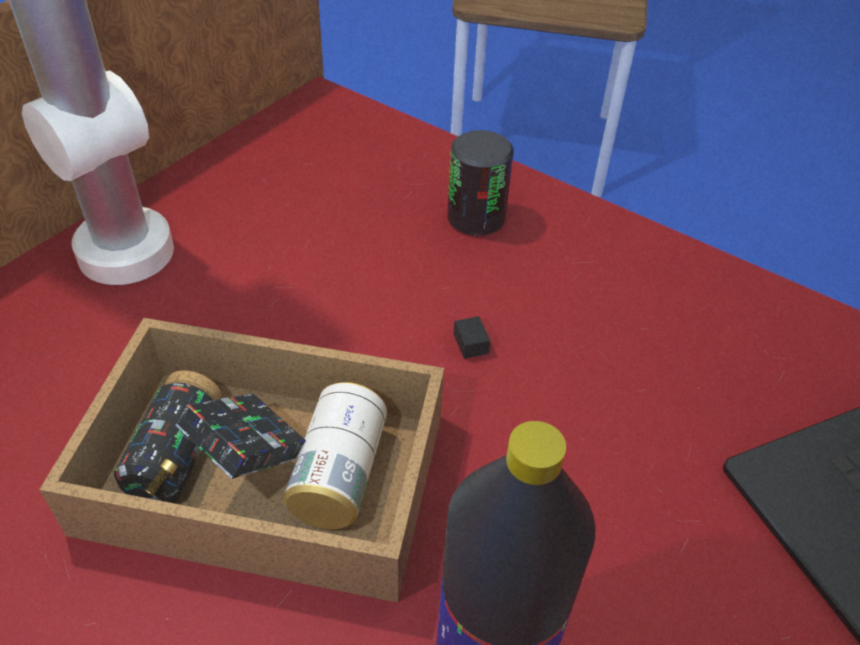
| distance camera to the box at (x=240, y=434) | 69.2 cm |
| true distance the block at (x=471, y=337) to the can at (x=479, y=182) | 19.9 cm |
| larger camera distance the bolt at (x=161, y=475) or the can at (x=479, y=182) | the can |
| point (x=38, y=168) camera range | 94.8 cm |
| distant one of point (x=77, y=481), point (x=812, y=64) | point (x=812, y=64) |
| point (x=520, y=50) observed depth | 268.1 cm |
| straight-line distance the box at (x=240, y=434) to the bolt at (x=161, y=475) | 8.1 cm |
| camera range to the block at (x=471, y=337) | 88.2 cm |
